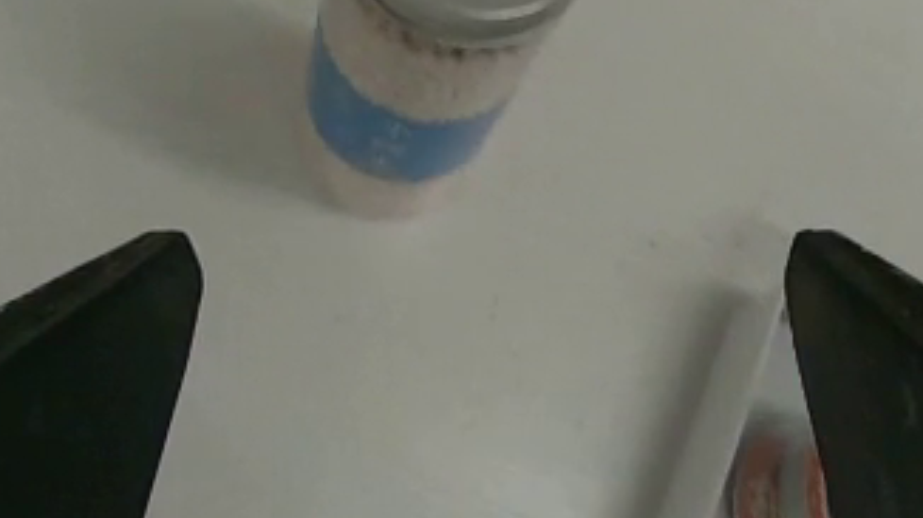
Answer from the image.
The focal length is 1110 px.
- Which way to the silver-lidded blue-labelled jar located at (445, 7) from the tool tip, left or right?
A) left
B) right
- A) left
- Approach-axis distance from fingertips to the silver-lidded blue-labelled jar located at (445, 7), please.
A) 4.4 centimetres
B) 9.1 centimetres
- B) 9.1 centimetres
